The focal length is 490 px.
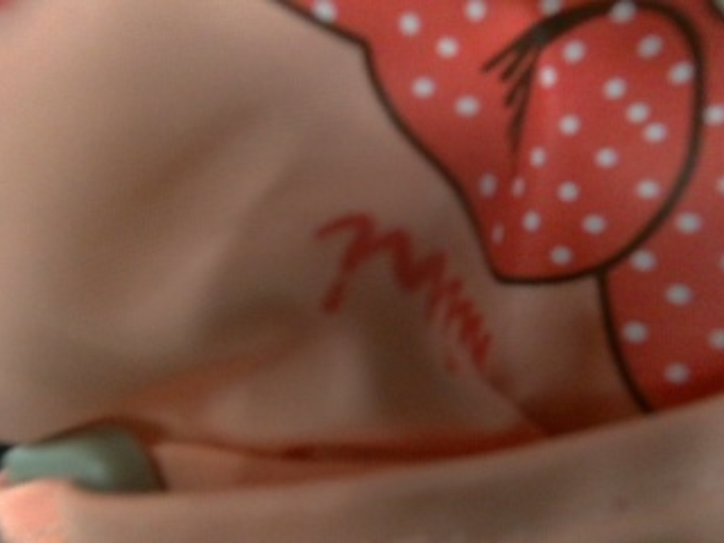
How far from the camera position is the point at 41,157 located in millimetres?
96

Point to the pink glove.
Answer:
(247, 281)

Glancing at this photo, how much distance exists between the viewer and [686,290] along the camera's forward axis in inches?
3.58

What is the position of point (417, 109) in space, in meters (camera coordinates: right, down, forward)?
(0.011, -0.033, 0.099)

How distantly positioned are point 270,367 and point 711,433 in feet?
0.277

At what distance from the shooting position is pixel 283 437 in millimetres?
95

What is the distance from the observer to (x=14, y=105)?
0.098 m

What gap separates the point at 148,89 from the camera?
0.097 metres

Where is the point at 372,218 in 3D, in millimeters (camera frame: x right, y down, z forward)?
(2, -10, 97)

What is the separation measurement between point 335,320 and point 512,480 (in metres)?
0.044

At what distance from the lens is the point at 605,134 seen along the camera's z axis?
0.095m

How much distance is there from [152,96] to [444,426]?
86 mm

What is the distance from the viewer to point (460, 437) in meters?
0.095

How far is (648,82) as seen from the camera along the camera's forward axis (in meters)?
0.095

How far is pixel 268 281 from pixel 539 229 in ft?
0.177
